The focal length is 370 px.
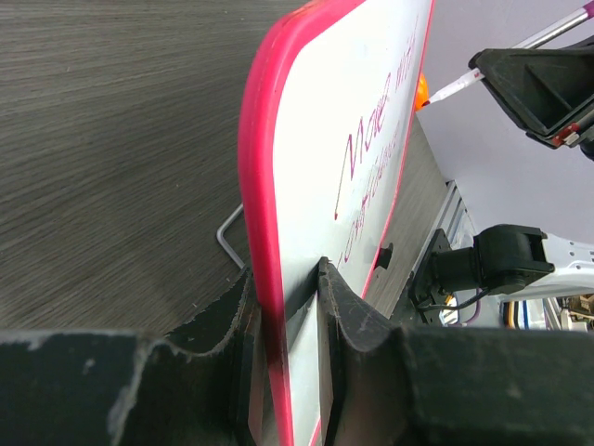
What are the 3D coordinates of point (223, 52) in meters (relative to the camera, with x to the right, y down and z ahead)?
(-0.068, -0.157, 0.330)

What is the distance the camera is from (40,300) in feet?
0.591

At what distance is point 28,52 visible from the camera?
20.4 cm

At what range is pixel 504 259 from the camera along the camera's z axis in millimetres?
467

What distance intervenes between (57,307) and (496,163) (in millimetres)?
781

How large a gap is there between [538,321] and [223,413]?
1162 mm

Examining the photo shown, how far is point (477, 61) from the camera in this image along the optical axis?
0.922 feet

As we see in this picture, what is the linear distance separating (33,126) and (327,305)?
0.639 feet

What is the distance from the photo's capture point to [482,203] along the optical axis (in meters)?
0.791

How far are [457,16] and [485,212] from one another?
399 mm

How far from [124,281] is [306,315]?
127 millimetres

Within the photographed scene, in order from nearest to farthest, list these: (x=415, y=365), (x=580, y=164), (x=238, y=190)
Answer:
(x=415, y=365) → (x=238, y=190) → (x=580, y=164)

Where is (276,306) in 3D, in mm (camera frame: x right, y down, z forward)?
(-6, 23, 104)

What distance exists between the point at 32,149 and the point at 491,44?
71.9cm

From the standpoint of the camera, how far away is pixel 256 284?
0.331 feet

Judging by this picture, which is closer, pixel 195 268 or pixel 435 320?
pixel 195 268

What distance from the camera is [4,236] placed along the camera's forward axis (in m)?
0.176

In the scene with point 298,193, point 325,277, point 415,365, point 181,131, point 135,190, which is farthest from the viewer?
point 181,131

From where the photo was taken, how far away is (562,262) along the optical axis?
18.43 inches

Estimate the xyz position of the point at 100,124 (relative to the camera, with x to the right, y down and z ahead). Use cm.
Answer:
(-12.3, -6.3, 22.6)

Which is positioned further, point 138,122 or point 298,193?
point 138,122

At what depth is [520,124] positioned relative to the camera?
1.033 ft

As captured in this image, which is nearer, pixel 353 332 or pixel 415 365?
pixel 415 365
